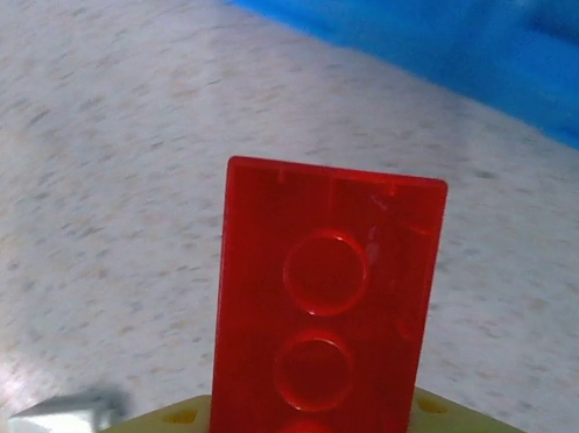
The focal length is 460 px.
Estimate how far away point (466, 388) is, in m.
0.192
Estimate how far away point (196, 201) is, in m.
0.206
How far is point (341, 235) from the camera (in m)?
0.064
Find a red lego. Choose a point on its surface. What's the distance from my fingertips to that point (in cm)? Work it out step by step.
Where the fingertips would meet: pixel (300, 416), depth ~ 9.3 cm
Red lego: pixel (322, 359), depth ~ 6.7 cm
Ahead = object depth - fingertip depth = 6.7 - 9.3 = -2.6 cm
Right of the fingertips ~ 0.3 cm
Down from the fingertips ~ -1.8 cm
Total distance = sqrt(ahead**2 + right**2 + down**2) = sqrt((-2.6)**2 + 0.3**2 + (-1.8)**2) = 3.2 cm
